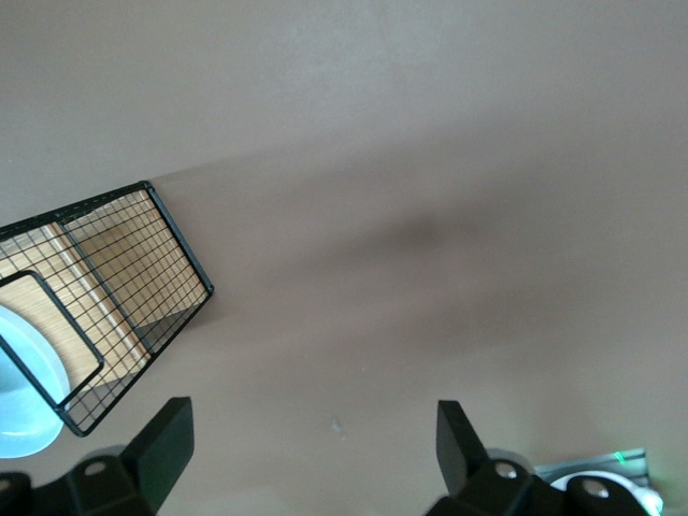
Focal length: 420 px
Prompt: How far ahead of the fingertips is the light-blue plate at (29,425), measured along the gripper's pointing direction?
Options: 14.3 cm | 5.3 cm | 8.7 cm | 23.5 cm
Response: 23.5 cm

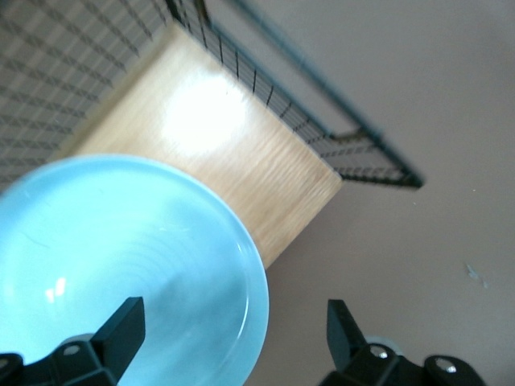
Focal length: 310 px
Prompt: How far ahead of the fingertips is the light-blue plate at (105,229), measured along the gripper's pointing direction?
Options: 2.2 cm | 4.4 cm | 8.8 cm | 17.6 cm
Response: 4.4 cm

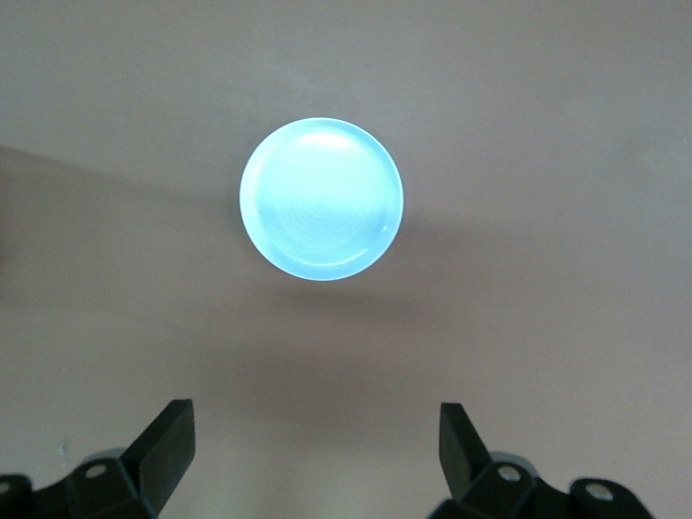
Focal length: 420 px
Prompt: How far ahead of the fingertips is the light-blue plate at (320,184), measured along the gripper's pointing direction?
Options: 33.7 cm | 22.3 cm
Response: 33.7 cm

